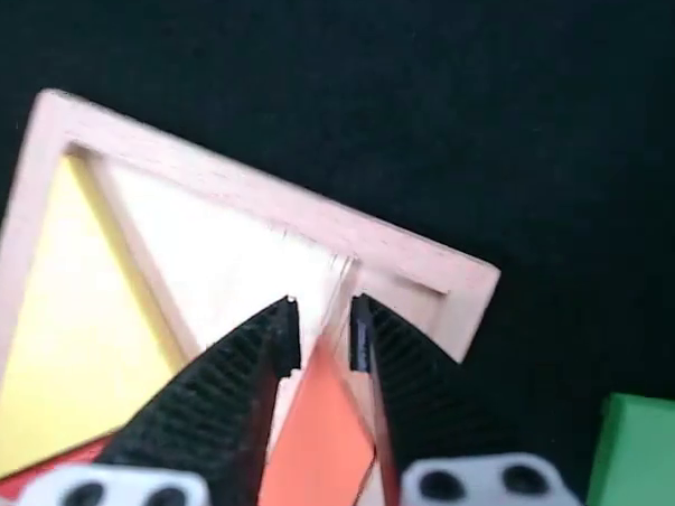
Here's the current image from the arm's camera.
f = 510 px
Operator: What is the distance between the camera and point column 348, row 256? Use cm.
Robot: approximately 13.2 centimetres
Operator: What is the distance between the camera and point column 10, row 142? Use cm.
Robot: approximately 13.6 centimetres
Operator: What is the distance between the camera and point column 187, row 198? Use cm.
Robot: approximately 13.2 centimetres
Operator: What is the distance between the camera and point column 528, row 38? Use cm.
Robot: approximately 12.6 centimetres
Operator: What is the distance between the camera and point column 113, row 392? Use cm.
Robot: approximately 14.0 centimetres
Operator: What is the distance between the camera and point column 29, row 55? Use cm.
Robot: approximately 13.4 centimetres
